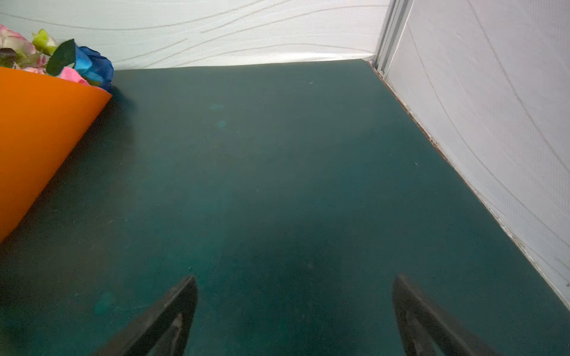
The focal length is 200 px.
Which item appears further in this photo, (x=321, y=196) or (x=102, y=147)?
(x=102, y=147)

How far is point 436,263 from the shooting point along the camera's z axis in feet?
0.637

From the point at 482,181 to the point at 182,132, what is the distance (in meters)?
0.423

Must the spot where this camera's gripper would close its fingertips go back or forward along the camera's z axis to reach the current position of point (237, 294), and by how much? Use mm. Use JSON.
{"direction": "forward", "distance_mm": 78}

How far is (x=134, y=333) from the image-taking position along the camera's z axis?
5.9cm

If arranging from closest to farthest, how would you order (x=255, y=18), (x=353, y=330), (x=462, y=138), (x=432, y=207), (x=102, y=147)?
(x=353, y=330)
(x=432, y=207)
(x=102, y=147)
(x=462, y=138)
(x=255, y=18)

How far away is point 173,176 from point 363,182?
0.234 metres

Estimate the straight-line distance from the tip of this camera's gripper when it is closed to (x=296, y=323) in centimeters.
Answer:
9.4

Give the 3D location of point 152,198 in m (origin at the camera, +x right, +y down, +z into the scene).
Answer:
(-0.154, 0.027, 0.224)

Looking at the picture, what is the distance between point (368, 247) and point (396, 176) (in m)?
0.105

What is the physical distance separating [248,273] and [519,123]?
335 millimetres

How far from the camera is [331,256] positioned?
0.194 metres

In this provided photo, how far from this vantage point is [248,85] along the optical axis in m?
0.374

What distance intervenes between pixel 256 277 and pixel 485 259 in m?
0.226

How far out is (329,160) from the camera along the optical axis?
0.883 feet

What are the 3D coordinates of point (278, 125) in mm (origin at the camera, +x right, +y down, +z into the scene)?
(-16, -69, 309)

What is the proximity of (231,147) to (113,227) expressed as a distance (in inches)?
5.89

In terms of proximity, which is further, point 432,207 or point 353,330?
point 432,207

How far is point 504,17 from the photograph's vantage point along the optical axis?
0.780ft

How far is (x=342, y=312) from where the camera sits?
0.167 metres

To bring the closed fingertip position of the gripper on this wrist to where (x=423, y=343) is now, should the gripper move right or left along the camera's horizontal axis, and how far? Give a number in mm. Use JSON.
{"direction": "right", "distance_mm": 49}

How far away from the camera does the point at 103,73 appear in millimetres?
300

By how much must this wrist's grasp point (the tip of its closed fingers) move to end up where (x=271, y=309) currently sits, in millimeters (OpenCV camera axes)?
(-14, 57, 72)

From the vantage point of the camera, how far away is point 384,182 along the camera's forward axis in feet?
0.822

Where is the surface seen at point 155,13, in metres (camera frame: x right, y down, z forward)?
(-0.234, -0.259, 0.347)

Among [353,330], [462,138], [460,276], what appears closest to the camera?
[353,330]

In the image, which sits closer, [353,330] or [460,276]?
[353,330]
